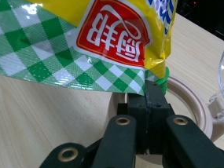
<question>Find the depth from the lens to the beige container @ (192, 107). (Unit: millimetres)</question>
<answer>The depth of the beige container @ (192, 107) is 137 mm.</answer>
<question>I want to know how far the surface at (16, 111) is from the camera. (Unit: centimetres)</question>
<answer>The z-distance from the camera to the surface at (16, 111) is 21 cm.</answer>
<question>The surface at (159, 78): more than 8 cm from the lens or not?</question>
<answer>yep</answer>
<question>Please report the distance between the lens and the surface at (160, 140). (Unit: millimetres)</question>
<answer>The z-distance from the camera to the surface at (160, 140) is 78 mm.</answer>
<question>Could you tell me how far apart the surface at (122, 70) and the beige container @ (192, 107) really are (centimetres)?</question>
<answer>Measured in 3D, the distance from the surface at (122, 70) to the beige container @ (192, 107) is 8 cm.</answer>
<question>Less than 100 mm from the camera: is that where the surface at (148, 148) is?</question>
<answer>yep</answer>
